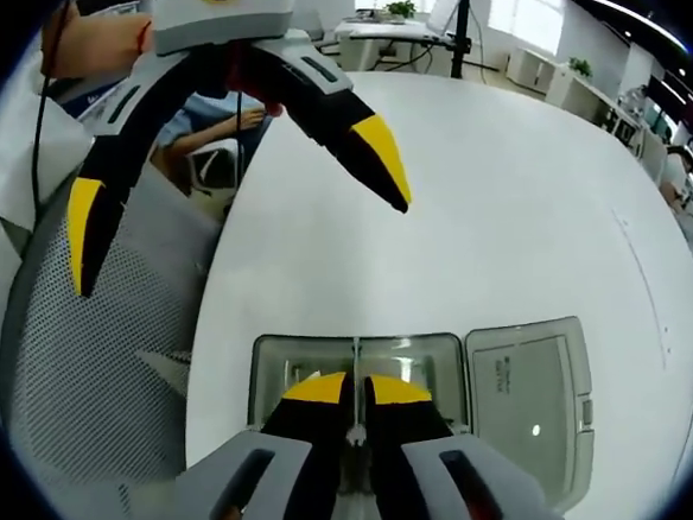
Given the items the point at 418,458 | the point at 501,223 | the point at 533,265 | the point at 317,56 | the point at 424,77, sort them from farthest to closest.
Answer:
the point at 424,77
the point at 501,223
the point at 533,265
the point at 317,56
the point at 418,458

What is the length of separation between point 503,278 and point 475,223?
0.208 ft

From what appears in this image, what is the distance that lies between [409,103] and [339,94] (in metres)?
0.352

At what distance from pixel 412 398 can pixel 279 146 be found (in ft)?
1.099

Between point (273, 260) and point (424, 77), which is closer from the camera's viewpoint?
point (273, 260)

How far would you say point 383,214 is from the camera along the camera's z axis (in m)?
0.236

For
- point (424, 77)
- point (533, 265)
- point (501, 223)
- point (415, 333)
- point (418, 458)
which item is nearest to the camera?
point (418, 458)

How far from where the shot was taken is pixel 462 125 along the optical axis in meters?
0.334

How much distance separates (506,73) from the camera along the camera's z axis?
2.830 m

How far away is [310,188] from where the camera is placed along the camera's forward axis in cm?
26.2

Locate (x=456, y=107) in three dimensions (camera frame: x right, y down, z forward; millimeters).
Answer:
(202, -288, 375)

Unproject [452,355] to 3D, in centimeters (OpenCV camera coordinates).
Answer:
(6.1, 5.5, 12.8)

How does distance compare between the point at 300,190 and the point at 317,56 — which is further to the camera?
the point at 300,190

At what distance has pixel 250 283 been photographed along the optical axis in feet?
0.673

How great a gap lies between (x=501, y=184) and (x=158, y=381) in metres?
0.418

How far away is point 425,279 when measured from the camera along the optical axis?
0.645 feet

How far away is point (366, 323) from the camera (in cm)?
18.1

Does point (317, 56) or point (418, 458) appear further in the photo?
point (317, 56)

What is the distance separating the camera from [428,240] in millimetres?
217

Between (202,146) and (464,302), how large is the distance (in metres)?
0.818

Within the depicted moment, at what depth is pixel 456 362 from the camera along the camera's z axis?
12.6cm

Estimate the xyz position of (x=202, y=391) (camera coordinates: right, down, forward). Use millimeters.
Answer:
(-115, 103, 155)
